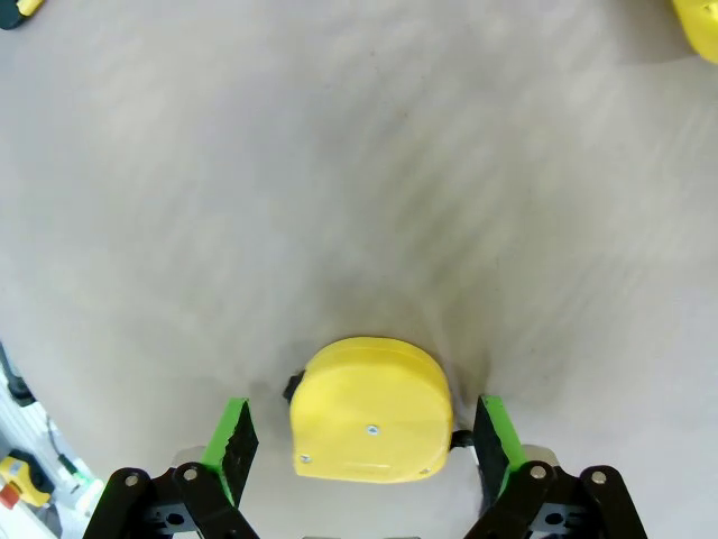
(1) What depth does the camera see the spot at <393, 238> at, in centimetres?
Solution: Roughly 13.0 centimetres.
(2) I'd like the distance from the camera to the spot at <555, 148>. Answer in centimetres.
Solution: It's 11.3 centimetres away.
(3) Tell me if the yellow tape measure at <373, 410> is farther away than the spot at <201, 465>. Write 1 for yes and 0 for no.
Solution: 1
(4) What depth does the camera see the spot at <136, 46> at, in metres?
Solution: Depth: 0.113 metres.
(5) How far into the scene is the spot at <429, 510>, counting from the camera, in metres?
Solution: Roughly 0.179 metres.
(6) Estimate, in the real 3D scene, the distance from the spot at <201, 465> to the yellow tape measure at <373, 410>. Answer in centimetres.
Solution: roughly 5.9 centimetres
